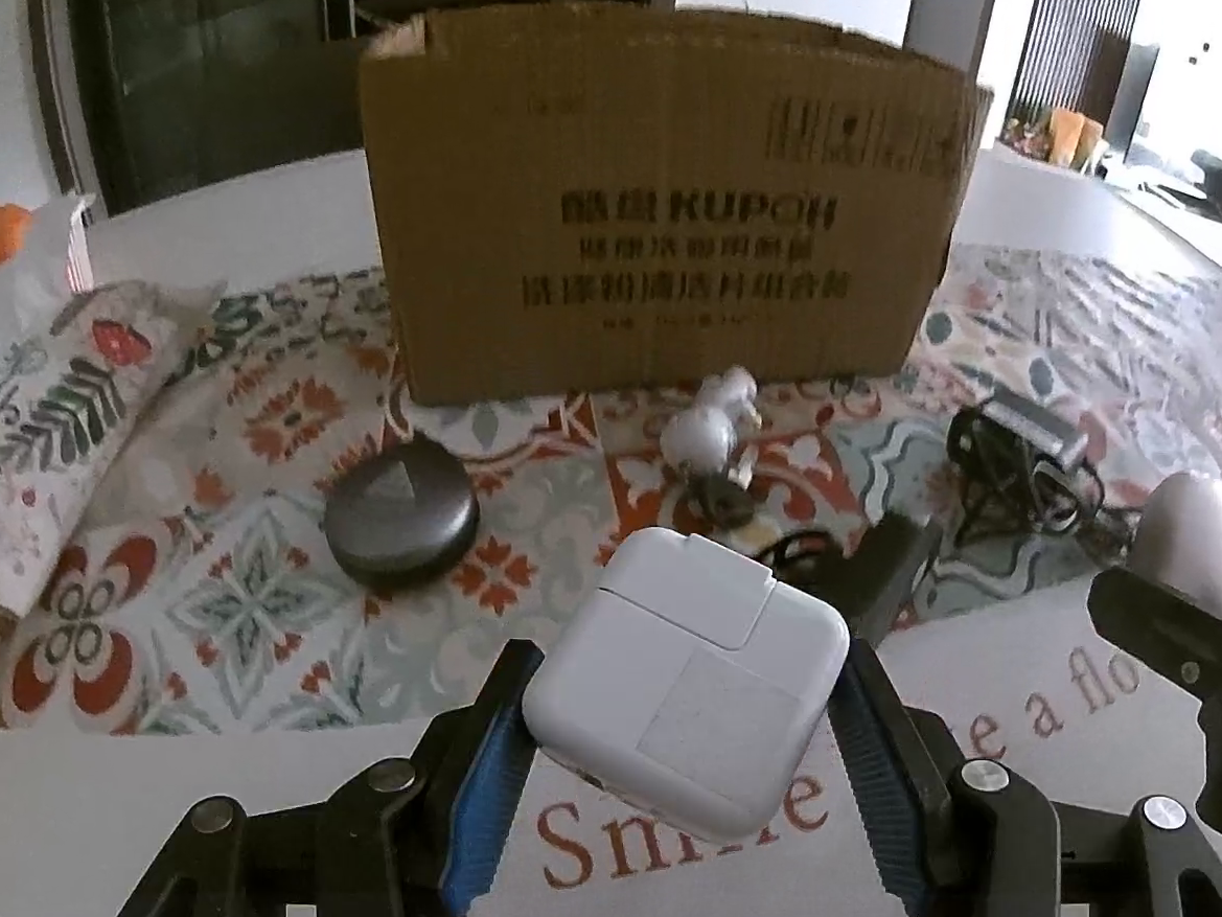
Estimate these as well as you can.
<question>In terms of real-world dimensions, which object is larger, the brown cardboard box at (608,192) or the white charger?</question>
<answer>the brown cardboard box</answer>
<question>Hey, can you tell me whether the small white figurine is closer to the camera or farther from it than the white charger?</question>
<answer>farther</answer>
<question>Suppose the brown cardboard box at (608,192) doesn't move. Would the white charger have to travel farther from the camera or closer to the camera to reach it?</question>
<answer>farther</answer>
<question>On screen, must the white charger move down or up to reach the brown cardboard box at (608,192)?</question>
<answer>up</answer>
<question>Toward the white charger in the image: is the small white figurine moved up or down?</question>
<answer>down</answer>
